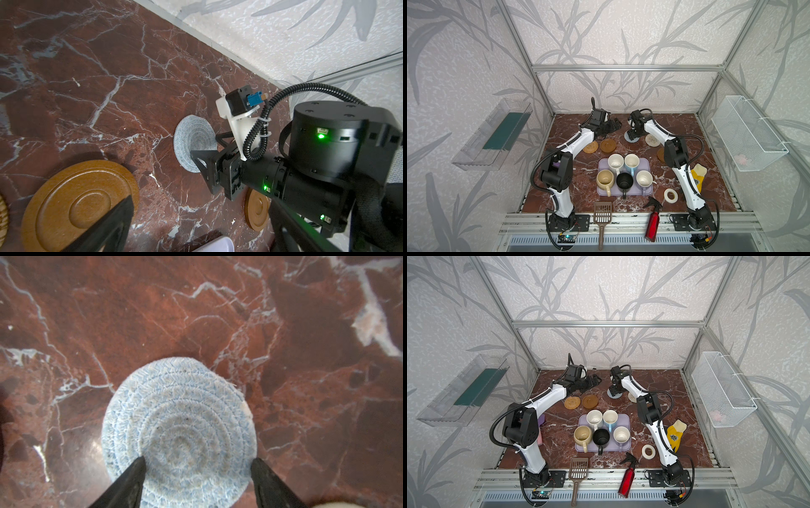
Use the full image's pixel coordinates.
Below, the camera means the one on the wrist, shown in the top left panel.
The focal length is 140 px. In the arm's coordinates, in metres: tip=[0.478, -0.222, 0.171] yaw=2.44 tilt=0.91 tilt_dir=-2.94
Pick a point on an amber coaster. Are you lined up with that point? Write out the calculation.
Amber coaster: pixel (80, 207)
Where the gripper would land if lowered vertically: (136, 180)
Offset right in the picture ≈ -0.060 m
Offset up in the picture ≈ -0.024 m
Picture right, in the arm's axes = (cos(yaw), sin(yaw)) = (cos(2.44), sin(2.44)) = (-0.764, 0.645)
Picture up, in the arm's axes = (-sin(yaw), cos(yaw)) = (-0.645, -0.764)
Move = offset right × picture right + offset up × picture up = -0.060 × (-0.764, 0.645) + (-0.024) × (-0.645, -0.764) = (0.061, -0.020) m
New position = tip + move = (0.478, -0.222) + (0.061, -0.020) = (0.539, -0.242) m
Length of the move = √(0.061² + (-0.020)²) = 0.064 m
Lined up (within 0.02 m)? 0.064 ≥ 0.02, so no
